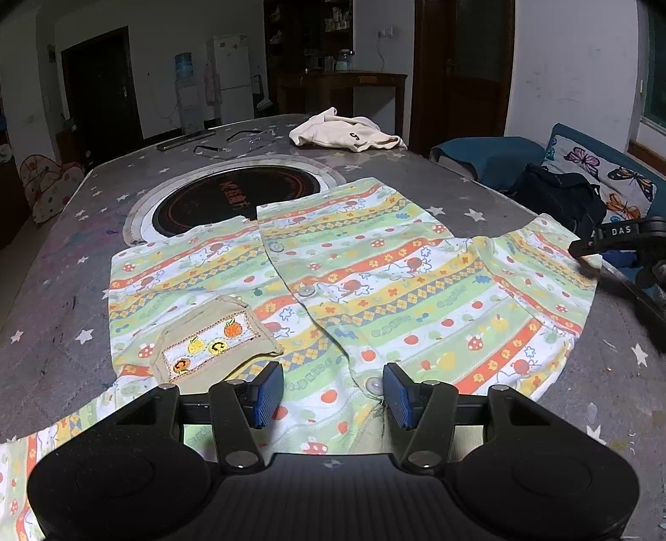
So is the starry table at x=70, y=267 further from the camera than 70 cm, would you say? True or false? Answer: false
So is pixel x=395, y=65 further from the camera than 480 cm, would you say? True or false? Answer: false
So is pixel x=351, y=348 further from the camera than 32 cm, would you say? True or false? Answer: false
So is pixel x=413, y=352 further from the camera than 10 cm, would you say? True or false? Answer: true
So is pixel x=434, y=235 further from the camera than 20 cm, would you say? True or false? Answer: true
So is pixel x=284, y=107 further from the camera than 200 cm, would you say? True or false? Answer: true
